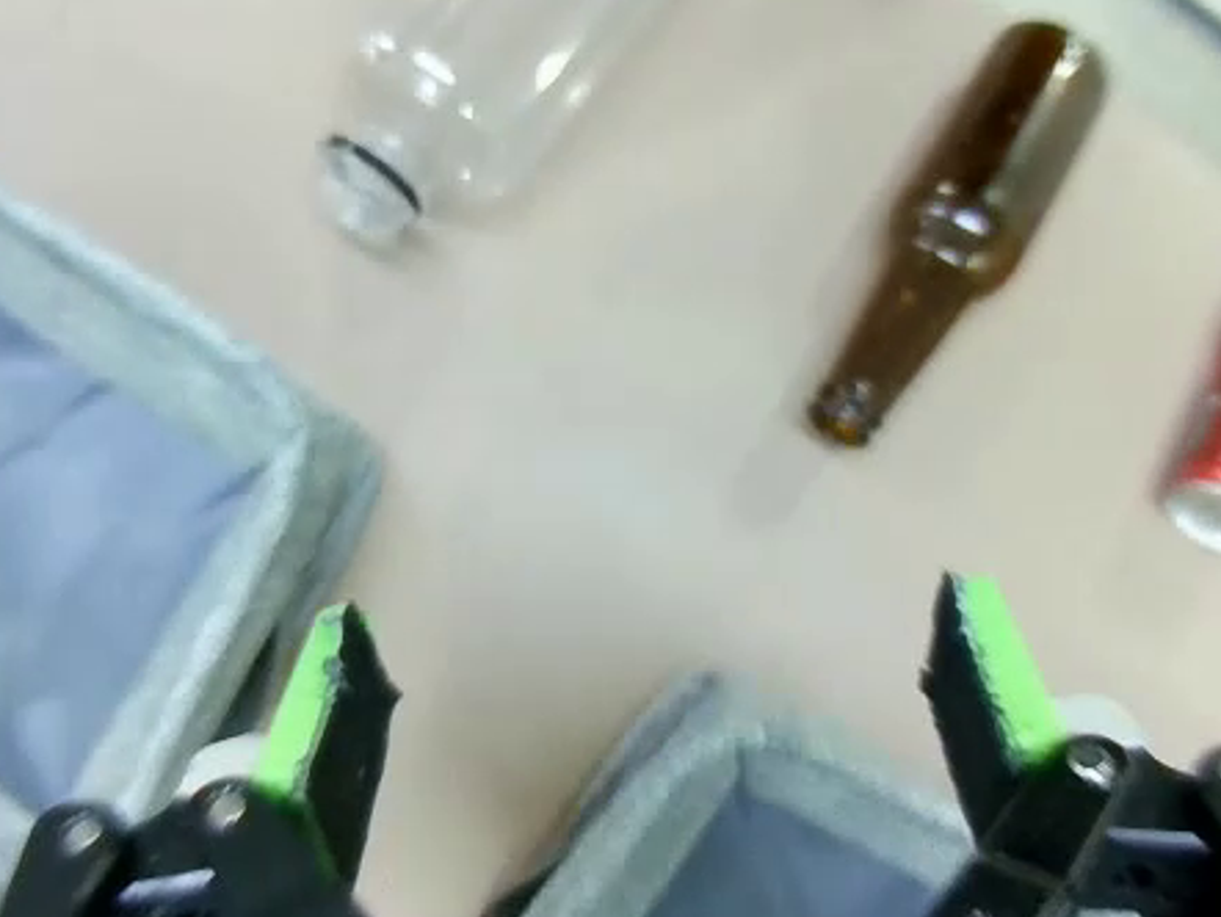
In a selfie-style mirrored version of this photo, is the brown bottle at (x=970, y=208) on the right side?
no
In normalised coordinates running from -1 at the right edge to +1 at the left edge, is the brown bottle at (x=970, y=208)'s horizontal coordinate negative or positive?
negative
